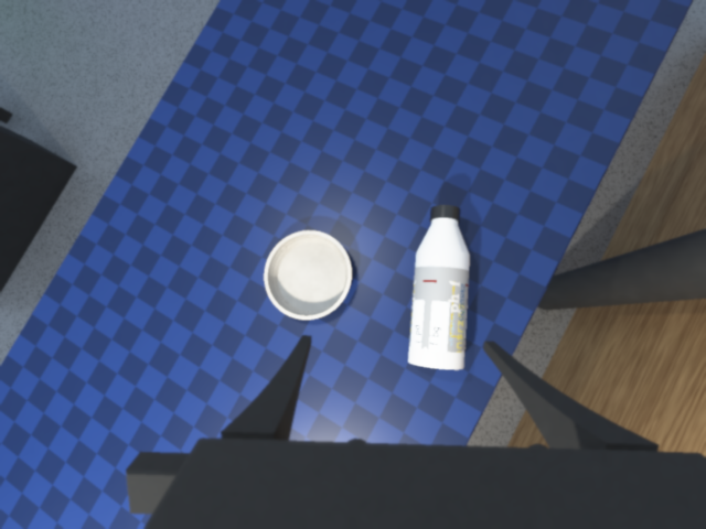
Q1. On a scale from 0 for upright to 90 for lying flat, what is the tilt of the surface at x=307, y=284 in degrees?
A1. Roughly 90 degrees.

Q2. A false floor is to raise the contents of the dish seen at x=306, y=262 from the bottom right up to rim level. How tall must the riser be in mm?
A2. Roughly 18 millimetres.

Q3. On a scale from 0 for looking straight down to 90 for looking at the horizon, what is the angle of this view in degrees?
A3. Roughly 12 degrees.

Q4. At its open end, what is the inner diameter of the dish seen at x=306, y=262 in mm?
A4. Roughly 89 millimetres.

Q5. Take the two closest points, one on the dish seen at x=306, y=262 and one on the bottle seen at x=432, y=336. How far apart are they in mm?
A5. Roughly 65 millimetres.

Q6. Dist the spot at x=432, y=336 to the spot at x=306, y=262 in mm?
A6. Roughly 164 millimetres.

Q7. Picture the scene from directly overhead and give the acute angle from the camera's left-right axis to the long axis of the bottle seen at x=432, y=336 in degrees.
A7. Roughly 84 degrees.

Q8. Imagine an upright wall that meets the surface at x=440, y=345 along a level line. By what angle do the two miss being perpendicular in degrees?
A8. Roughly 3 degrees.

